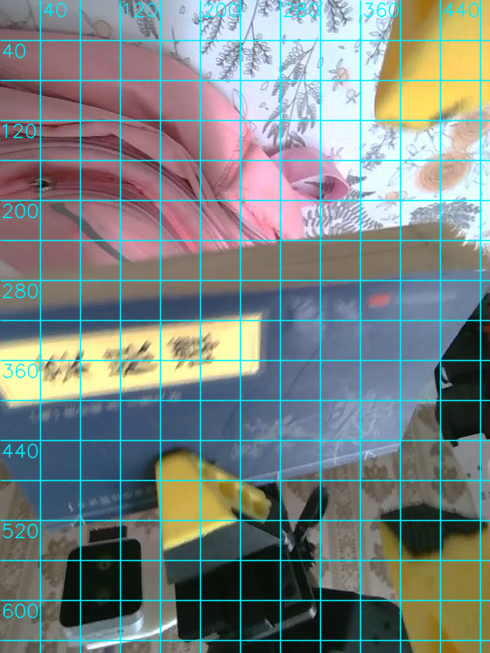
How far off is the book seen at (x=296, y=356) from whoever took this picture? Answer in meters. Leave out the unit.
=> 0.151
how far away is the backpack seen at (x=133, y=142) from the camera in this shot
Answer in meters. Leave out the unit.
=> 0.235
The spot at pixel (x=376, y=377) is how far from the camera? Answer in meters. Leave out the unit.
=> 0.171
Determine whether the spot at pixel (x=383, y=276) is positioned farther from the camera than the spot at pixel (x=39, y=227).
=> Nope.
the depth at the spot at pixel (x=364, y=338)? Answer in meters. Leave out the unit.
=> 0.151
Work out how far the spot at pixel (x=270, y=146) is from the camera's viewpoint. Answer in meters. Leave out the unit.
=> 0.299
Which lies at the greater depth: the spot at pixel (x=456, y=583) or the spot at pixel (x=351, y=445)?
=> spot at pixel (x=351, y=445)
